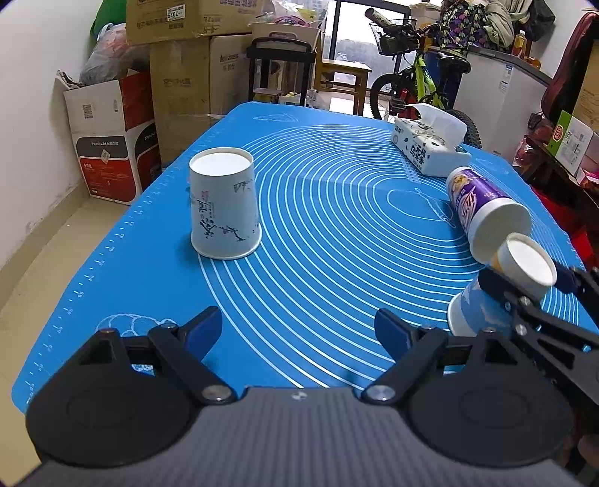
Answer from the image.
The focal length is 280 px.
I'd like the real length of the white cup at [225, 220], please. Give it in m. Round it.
Estimated 0.09 m.
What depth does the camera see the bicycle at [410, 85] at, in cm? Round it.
Close to 122 cm.
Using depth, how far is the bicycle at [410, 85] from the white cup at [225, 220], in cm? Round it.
~145 cm
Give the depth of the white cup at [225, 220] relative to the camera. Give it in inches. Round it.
8 in or so.
